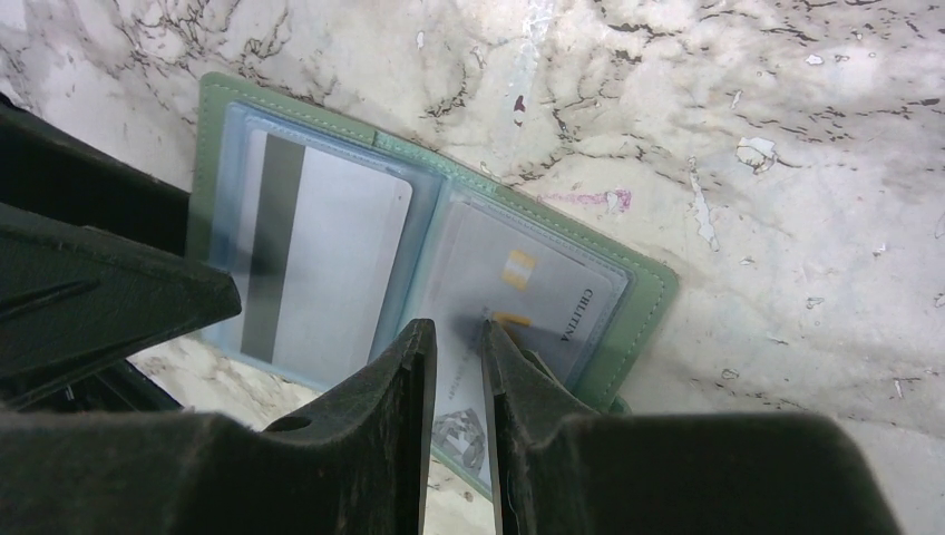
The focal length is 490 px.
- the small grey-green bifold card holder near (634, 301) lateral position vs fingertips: Right by 0.049 m.
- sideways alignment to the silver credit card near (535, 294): Right by 0.023 m.
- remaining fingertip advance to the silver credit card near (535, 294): 0.005 m.
